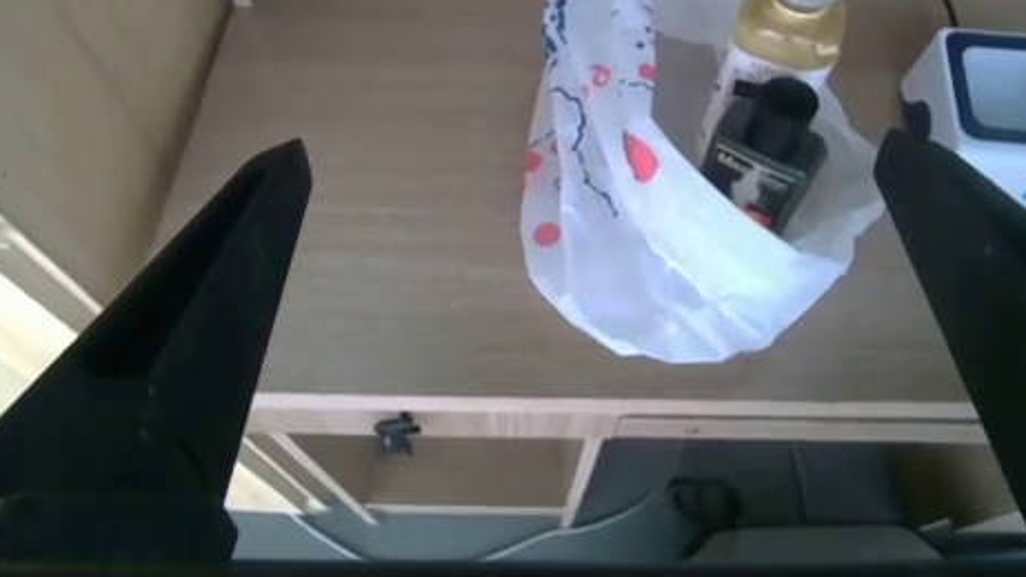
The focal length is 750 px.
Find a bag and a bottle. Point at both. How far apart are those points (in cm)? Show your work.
Bag: pixel (658, 267), depth ≈ 42.3 cm
Bottle: pixel (791, 25), depth ≈ 42.0 cm
Difference in the image plane ≈ 15.6 cm
Depth difference = 42.3 − 42.0 = 0.3 cm
Straight-line distance = √(difference in the image plane² + depth difference²) = √(15.6² + 0.3²) = 15.6 cm
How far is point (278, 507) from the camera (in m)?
0.98
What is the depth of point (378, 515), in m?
1.04
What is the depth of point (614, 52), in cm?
42.1
